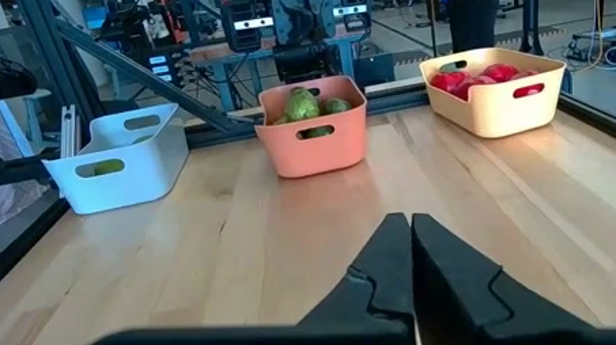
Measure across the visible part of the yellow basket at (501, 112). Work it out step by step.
Actual span ≈ 20.7 cm
Edge pixels: (424, 78), (555, 106)
Span in pixels = sqrt((555 - 424)^2 + (106 - 78)^2) = 134 px
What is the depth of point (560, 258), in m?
0.357
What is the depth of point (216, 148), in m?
0.694
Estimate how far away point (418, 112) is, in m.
0.723
